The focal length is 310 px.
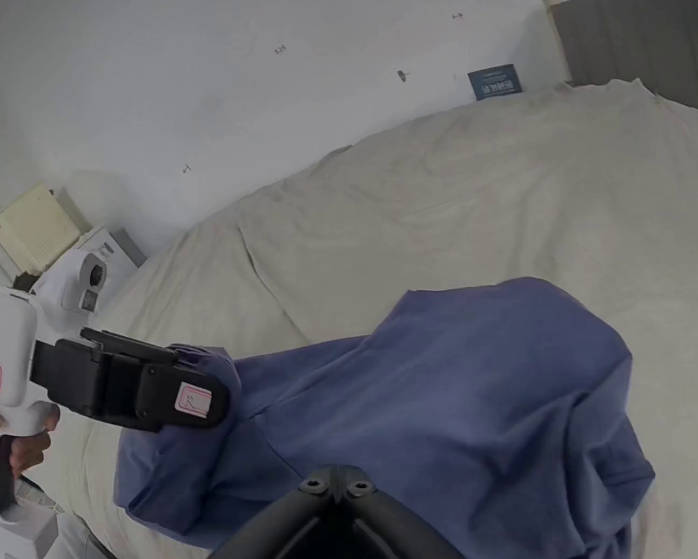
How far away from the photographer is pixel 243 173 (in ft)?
4.049

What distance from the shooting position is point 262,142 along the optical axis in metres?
1.146

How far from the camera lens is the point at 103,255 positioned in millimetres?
1271

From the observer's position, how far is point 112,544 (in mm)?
195

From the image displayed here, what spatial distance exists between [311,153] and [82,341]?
45.30 inches

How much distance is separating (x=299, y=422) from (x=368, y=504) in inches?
4.96

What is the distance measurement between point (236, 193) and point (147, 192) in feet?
1.713

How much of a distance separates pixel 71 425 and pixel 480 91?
148.7 centimetres

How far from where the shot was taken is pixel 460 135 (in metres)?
0.573

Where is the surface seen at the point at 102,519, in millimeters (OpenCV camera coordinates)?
(-314, 285, 215)

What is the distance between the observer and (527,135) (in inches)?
17.03

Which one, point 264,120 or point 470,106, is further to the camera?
point 264,120

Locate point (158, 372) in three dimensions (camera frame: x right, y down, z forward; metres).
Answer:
(-0.109, 0.049, 0.147)

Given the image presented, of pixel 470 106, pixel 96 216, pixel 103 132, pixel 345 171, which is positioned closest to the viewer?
pixel 345 171

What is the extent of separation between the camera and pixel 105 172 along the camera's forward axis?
1.261 meters

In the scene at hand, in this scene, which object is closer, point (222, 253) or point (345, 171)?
point (222, 253)

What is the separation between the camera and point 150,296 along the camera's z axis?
2.274 ft

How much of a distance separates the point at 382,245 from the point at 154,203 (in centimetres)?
148.3

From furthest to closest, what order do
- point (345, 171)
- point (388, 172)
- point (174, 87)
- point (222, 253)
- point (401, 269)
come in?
point (174, 87)
point (345, 171)
point (222, 253)
point (388, 172)
point (401, 269)

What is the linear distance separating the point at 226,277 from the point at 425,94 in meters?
0.939

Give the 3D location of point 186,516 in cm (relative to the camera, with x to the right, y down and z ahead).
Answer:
(-11.6, 16.3, 15.2)

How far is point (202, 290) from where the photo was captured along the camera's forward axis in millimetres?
509

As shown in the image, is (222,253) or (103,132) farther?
(103,132)
